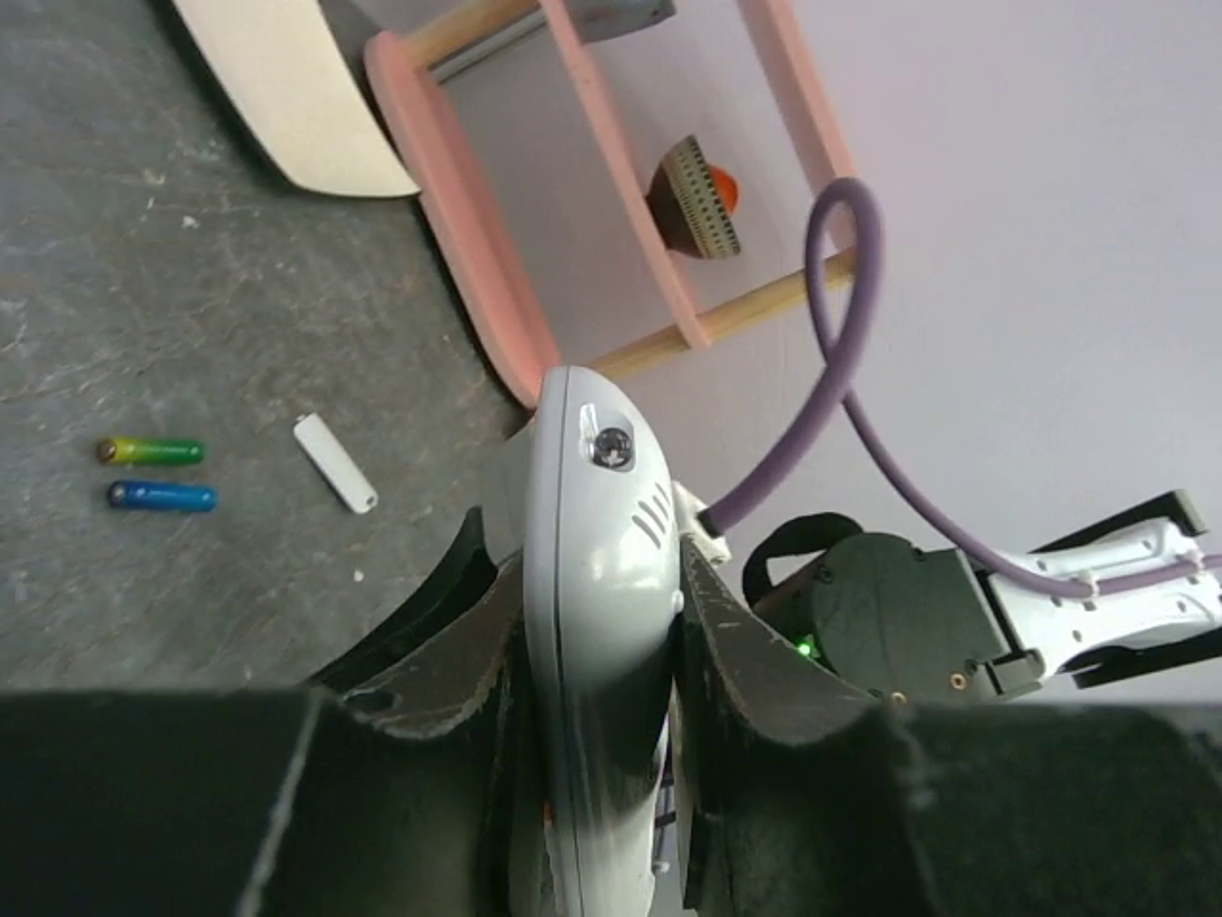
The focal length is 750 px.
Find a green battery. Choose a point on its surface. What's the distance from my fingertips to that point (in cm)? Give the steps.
Where the fingertips would meet: at (611, 558), depth ≈ 14.9 cm
Green battery: at (121, 449), depth ≈ 28.2 cm
Ahead = object depth − fingertip depth = 28.2 − 14.9 = 13.3 cm
Right of the fingertips ≈ -18.8 cm
Down from the fingertips ≈ -2.3 cm
Straight-line distance = √(ahead² + right² + down²) = √(13.3² + (-18.8)² + (-2.3)²) = 23.1 cm
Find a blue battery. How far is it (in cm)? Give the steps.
Location: (128, 495)
Opposite edges: (107, 493), (216, 499)
Size in pixels = √((216 − 107)² + (499 − 493)²) = 109 px
Physical size ≈ 4.2 cm
Distance from the camera = focal length × physical size ÷ size in pixels = 750 × 4.2 ÷ 109 = 28.9 cm
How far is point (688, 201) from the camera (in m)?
0.632
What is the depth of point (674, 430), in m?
0.877
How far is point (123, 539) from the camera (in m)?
0.280
